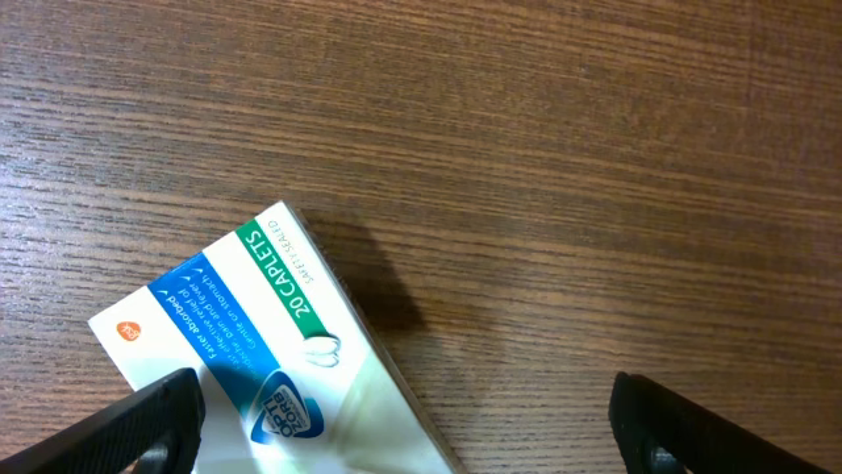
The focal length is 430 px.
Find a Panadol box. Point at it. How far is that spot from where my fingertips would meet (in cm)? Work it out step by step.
Where the fingertips would meet: at (416, 392), depth ≈ 9.5 cm
Panadol box: at (246, 316), depth ≈ 9.7 cm
Forward = object depth - fingertip depth = 9.7 - 9.5 = 0.2 cm
Right of the fingertips ≈ -3.8 cm
Down from the fingertips ≈ -1.6 cm
Total distance = √(forward² + right² + down²) = √(0.2² + (-3.8)² + (-1.6)²) = 4.1 cm
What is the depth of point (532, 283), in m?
0.134
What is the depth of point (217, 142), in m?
0.121
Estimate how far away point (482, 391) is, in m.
0.130
